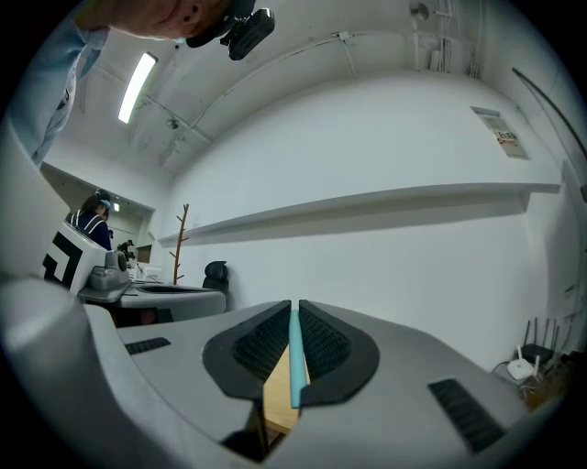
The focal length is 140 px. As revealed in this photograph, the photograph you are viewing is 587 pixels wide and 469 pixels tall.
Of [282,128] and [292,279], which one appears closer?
[292,279]

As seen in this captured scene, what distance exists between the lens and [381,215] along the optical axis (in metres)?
0.746

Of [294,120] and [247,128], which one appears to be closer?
[294,120]

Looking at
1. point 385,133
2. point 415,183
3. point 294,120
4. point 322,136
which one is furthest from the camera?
point 294,120

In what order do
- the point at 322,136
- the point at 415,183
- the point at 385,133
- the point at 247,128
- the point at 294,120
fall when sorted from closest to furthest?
1. the point at 415,183
2. the point at 385,133
3. the point at 322,136
4. the point at 294,120
5. the point at 247,128

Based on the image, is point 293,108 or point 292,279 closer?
point 292,279

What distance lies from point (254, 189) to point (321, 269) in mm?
789

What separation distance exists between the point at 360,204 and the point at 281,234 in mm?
590

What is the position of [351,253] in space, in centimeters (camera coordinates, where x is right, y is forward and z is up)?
(33.7, 77.3, -11.6)

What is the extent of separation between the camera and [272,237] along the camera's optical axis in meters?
1.053

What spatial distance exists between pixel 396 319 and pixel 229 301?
1.251 meters

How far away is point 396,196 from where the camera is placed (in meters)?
0.659

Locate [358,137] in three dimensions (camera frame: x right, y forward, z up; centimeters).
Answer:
(42.2, 76.2, 63.5)

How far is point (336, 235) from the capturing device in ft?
2.764

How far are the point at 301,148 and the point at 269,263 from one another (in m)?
0.901

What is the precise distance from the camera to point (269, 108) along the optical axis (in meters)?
1.452

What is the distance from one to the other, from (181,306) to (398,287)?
2.833 ft

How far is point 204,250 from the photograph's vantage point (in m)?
1.456

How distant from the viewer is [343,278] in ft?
2.484

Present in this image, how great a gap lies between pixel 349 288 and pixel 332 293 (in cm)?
10.7

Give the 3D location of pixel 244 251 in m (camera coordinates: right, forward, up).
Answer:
(-0.432, 1.154, -0.155)

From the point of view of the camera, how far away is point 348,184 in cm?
71.6

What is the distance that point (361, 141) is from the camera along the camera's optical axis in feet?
2.440
